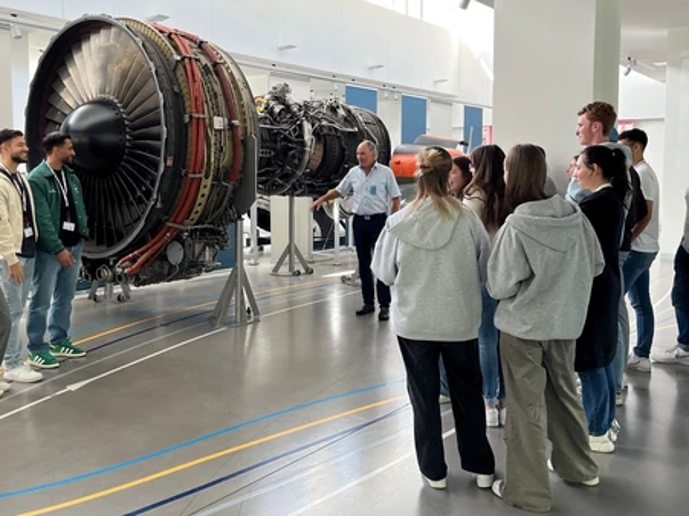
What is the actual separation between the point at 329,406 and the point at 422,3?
13.4m

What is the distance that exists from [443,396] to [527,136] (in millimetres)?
1834

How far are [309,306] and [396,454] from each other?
3.97 metres

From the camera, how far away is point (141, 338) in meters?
5.72

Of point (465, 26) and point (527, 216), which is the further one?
point (465, 26)

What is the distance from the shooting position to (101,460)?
126 inches

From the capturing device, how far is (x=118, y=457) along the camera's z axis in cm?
323

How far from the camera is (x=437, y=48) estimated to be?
15.3 m

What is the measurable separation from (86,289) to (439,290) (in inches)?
242

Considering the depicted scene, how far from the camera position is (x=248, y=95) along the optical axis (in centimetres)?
569

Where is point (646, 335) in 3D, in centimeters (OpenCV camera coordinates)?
(205, 52, 470)

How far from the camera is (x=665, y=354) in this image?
4941 mm

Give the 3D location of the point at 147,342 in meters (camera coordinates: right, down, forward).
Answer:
(-1.61, 0.69, 5.56)

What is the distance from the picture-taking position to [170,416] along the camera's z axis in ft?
12.5

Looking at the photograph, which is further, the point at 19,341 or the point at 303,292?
the point at 303,292

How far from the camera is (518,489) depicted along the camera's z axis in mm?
2718

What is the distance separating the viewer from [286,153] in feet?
24.9

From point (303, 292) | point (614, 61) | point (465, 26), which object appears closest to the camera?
point (614, 61)

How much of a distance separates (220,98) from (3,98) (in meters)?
2.99

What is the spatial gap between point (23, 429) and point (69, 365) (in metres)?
1.29

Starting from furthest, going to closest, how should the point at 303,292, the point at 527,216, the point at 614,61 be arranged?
the point at 303,292
the point at 614,61
the point at 527,216

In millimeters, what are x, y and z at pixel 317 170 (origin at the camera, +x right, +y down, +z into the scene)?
(-335, -1065, 8291)

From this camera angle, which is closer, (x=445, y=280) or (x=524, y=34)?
(x=445, y=280)
